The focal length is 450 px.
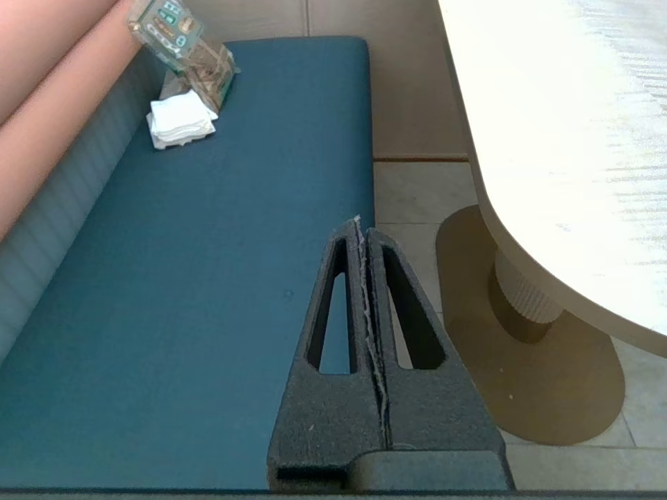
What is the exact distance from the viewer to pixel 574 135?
0.44m

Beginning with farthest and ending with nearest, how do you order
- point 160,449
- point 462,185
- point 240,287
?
point 462,185 > point 240,287 > point 160,449

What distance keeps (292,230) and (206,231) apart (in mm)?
160

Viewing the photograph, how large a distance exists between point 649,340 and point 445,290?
3.364 feet

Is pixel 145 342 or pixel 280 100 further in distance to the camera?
pixel 280 100

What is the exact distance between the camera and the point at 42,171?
27.20 inches

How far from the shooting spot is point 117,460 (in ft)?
1.84

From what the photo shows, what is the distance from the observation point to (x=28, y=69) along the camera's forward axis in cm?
66.3

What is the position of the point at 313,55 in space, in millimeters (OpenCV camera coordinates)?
(-59, -548, 1277)

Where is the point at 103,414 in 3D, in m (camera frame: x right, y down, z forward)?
(-0.316, 0.227, 0.603)

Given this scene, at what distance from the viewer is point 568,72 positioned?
0.52m

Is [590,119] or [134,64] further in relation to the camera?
[134,64]

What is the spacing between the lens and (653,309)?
12.05 inches

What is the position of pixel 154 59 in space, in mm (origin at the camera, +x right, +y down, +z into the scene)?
(-460, -490, 1145)

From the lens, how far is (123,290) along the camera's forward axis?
29.36 inches

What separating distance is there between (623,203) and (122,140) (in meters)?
0.99

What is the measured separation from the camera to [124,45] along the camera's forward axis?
89.7 cm

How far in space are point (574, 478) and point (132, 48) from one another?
131.3cm

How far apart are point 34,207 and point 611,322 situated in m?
0.85

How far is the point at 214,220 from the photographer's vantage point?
0.84 metres

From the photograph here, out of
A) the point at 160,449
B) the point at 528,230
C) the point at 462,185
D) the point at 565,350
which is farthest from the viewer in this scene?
the point at 462,185

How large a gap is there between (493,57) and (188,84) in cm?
77.8

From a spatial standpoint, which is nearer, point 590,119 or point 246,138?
point 590,119
